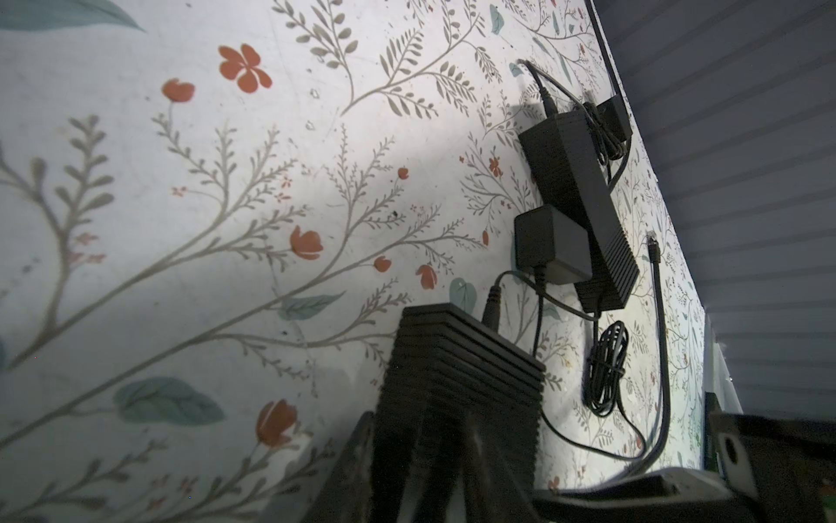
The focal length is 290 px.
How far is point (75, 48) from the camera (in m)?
0.075
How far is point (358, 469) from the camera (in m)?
0.070
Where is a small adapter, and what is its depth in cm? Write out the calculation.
Location: (550, 240)
Edges: (547, 204), (556, 284)
Apparent size = √((556 - 547)² + (284 - 204)²) = 81 px
Actual size ≈ 4.9 cm
Depth = focal length × actual size / apparent size = 290 × 4.9 / 81 = 17.5 cm
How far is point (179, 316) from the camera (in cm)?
7.8
